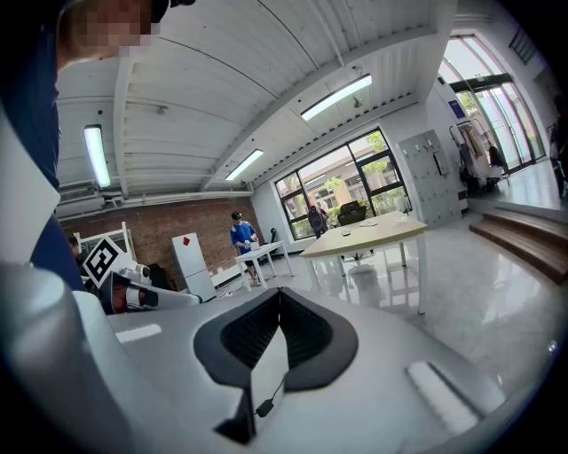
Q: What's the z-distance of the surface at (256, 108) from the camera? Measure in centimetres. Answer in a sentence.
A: Looking through the camera, the surface at (256, 108) is about 163.2 cm away.
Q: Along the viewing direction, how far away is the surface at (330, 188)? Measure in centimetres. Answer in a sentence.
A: Along the camera's viewing axis, the surface at (330, 188) is 356.7 cm out.
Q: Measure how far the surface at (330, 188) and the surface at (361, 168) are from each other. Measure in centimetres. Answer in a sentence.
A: distance from the surface at (330, 188) to the surface at (361, 168) is roughly 98.9 cm
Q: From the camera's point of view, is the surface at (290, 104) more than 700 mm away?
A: yes
